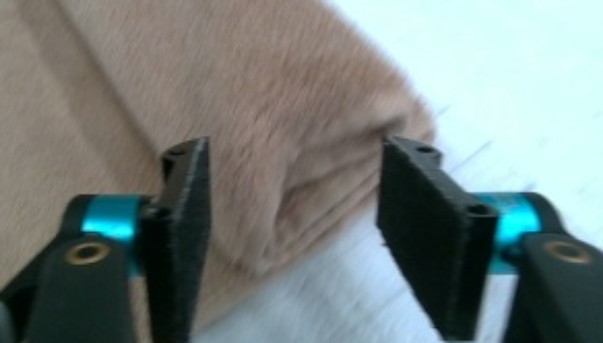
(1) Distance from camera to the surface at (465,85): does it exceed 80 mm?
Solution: yes
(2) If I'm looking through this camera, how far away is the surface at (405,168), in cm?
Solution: about 9.4 cm
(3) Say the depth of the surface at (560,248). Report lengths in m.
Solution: about 0.075 m
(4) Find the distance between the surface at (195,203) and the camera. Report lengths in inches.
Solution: about 3.4 in
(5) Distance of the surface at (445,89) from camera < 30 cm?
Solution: yes
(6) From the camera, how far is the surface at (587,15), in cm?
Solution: about 19.1 cm
